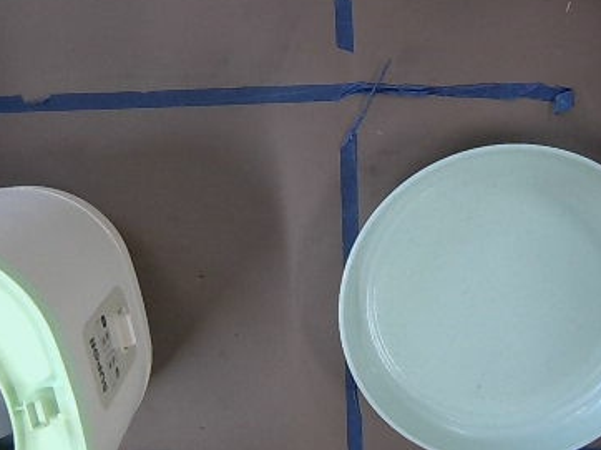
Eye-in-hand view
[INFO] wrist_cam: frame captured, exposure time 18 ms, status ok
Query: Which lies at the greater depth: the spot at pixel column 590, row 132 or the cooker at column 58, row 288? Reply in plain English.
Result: The farther one is the spot at pixel column 590, row 132.
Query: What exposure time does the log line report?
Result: 18 ms
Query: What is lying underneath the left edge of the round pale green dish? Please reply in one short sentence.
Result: A strip of blue tape runs under the dish's left edge.
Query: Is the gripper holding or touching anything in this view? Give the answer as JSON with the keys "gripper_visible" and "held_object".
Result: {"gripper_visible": false, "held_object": null}
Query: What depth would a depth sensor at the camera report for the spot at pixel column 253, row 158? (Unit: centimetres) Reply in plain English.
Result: Roughly 45.7 centimeters from the viewpoint.
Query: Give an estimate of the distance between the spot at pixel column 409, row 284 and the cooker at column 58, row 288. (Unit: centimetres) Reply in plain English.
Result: They're about 20.5 centimeters apart.
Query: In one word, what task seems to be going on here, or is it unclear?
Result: Unclear
